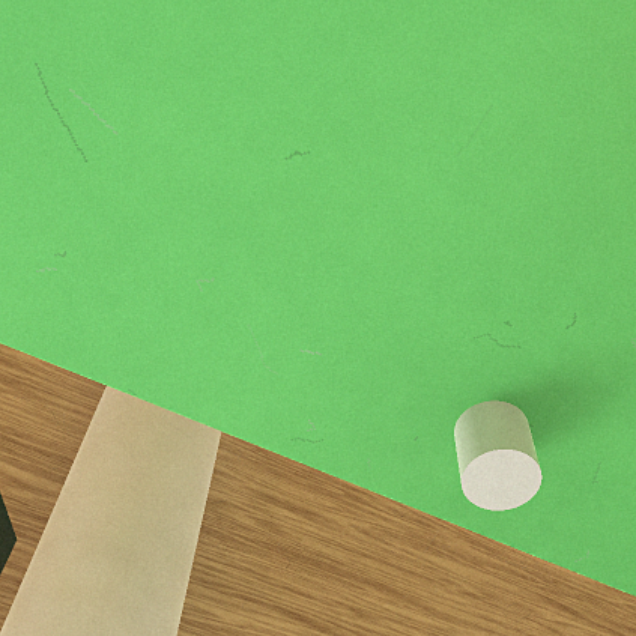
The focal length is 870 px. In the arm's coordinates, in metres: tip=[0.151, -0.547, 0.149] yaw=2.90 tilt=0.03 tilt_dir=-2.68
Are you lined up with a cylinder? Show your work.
Cylinder: at (496, 456)
Where the gripper would land: (380, 136)
Error right in the picture ≈ 0.029 m
Error up in the picture ≈ -0.085 m
Picture right, in the arm's axes = (cos(yaw), sin(yaw)) = (cos(2.90), sin(2.90)) = (-0.971, 0.239)
Picture up, in the arm's axes = (-sin(yaw), cos(yaw)) = (-0.239, -0.971)
Move = error right * picture right + error up * picture up = 0.029 * (-0.971, 0.239) + (-0.085) * (-0.239, -0.971) = (-0.008, 0.089) m
Target = tip + move = (0.151, -0.547) + (-0.008, 0.089) = (0.143, -0.458) m
Distance to move = sqrt((-0.008)^2 + 0.089^2) = 0.089 m
Lined up (within 0.02 m)? 0.089 >= 0.02, so no
